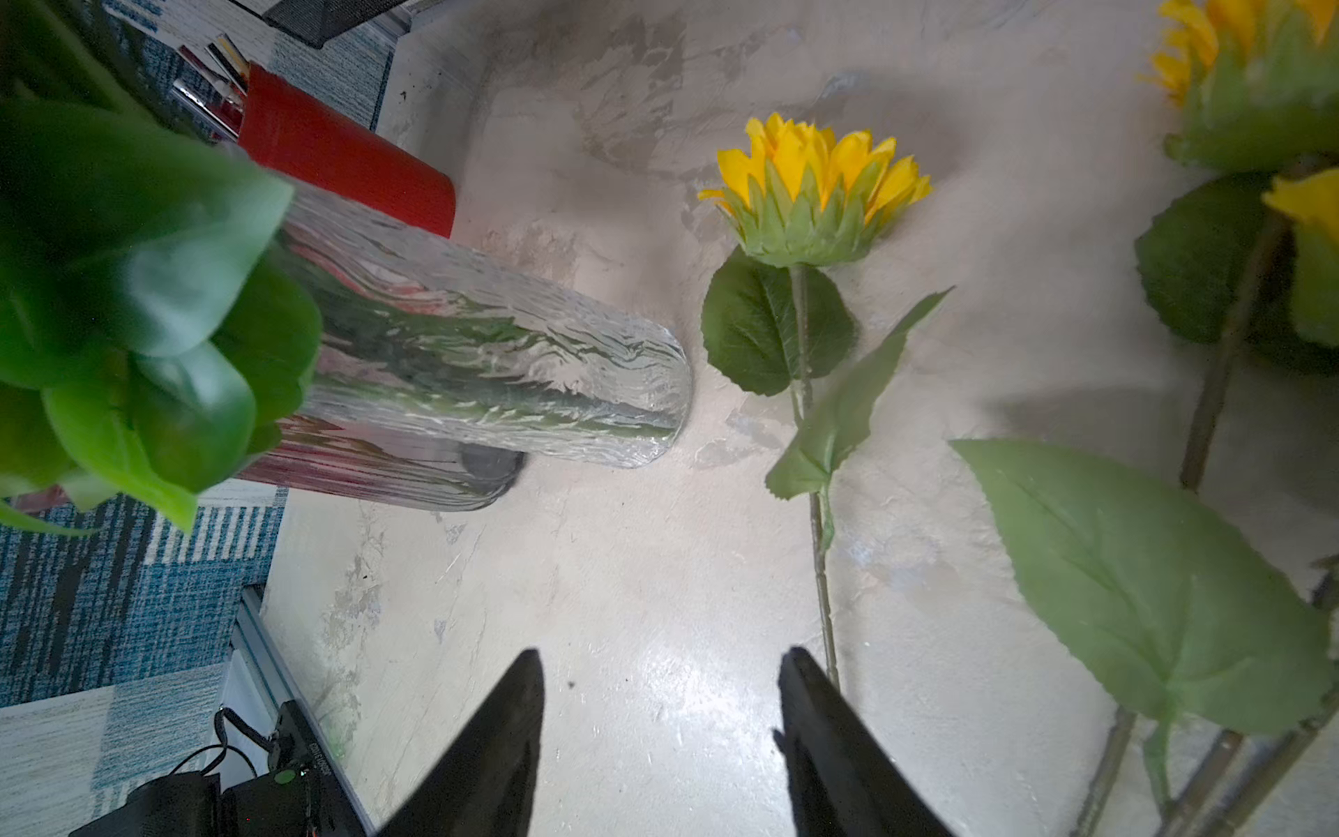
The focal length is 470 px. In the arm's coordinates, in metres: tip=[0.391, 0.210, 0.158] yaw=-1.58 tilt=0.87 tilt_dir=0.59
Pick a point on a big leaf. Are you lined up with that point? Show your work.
Big leaf: pixel (1188, 626)
Spot straight below the gripper: (843, 599)
Error right in the picture: about 0.100 m
Error up in the picture: about 0.005 m (measured in the arm's xy plane; from this camera angle, the point appears below the landing spot)
Picture right, in the arm's axes = (cos(yaw), sin(yaw)) = (cos(-1.58), sin(-1.58)) = (-0.009, -1.000)
Picture up, in the arm's axes = (-sin(yaw), cos(yaw)) = (1.000, -0.009)
Move = error right * picture right + error up * picture up = 0.100 * (-0.009, -1.000) + 0.005 * (1.000, -0.009) = (0.004, -0.100) m
Target = tip + move = (0.391, 0.210) + (0.004, -0.100) = (0.395, 0.110) m
Length of the move = sqrt(0.004^2 + (-0.100)^2) = 0.100 m
Lined up (within 0.02 m)? 0.100 >= 0.02, so no
